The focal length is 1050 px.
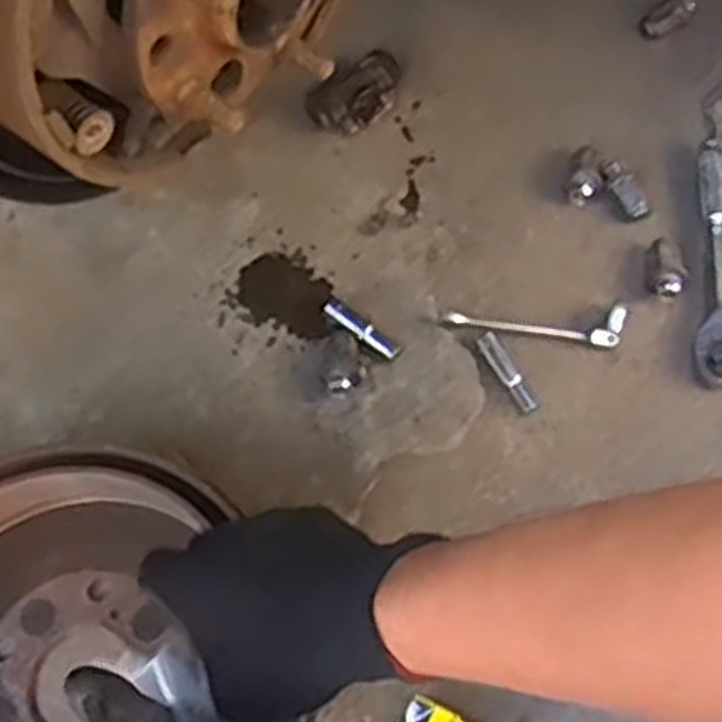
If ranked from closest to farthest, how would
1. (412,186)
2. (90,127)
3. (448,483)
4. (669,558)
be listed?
(669,558)
(90,127)
(448,483)
(412,186)

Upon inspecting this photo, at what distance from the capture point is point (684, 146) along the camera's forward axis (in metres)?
0.81

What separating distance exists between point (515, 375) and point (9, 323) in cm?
37.4

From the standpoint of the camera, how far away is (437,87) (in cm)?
86.7

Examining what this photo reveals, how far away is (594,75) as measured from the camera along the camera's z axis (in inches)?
33.48

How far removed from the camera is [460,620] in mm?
388

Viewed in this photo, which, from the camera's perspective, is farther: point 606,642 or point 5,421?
point 5,421

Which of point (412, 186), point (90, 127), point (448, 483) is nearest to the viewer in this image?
point (90, 127)

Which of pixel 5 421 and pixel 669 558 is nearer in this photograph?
pixel 669 558

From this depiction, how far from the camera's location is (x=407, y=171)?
827 mm

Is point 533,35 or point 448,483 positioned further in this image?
point 533,35

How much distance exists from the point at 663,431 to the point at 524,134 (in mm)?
270

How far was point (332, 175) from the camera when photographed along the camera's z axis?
0.84m

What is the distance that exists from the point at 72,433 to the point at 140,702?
33.9 centimetres

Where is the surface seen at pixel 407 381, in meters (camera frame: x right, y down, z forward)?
(0.033, 0.014, 0.741)

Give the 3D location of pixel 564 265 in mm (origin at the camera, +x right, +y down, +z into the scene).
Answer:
(152, -71, 779)

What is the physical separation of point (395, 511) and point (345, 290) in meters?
0.17

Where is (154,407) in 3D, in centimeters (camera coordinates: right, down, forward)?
(-14.8, 3.3, 76.2)

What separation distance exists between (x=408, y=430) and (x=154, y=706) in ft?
1.05

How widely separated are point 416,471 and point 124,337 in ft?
0.78

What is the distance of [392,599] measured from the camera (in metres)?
0.41

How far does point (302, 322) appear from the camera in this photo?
769 mm

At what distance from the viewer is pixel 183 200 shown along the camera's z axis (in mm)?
823
